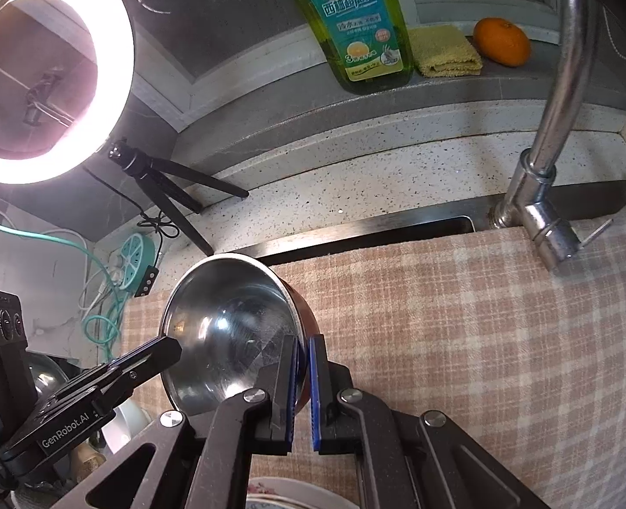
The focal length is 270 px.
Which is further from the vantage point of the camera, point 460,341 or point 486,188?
point 486,188

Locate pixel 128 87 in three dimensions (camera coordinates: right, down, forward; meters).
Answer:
(-0.152, -0.145, 0.153)

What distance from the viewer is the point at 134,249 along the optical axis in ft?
1.443

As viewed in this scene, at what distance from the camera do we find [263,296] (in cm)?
16.3

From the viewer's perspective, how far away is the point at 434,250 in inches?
8.98

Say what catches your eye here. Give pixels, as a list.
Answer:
- tap (553,154)
- yellow cloth (445,52)

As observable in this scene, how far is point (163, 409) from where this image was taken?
28.3cm

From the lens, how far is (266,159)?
1.107 ft

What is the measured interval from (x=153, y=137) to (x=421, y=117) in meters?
0.401

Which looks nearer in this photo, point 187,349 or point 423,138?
point 187,349

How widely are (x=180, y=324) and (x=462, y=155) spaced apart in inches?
13.73

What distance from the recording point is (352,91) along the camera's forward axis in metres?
0.264

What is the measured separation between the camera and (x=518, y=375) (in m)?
0.161

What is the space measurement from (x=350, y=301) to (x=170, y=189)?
276mm

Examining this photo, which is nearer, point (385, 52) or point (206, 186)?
point (385, 52)

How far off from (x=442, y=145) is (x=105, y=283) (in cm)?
60.4

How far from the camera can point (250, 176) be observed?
0.365 metres

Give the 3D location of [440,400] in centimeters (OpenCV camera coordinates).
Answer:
(10.9, 12.0, 18.2)
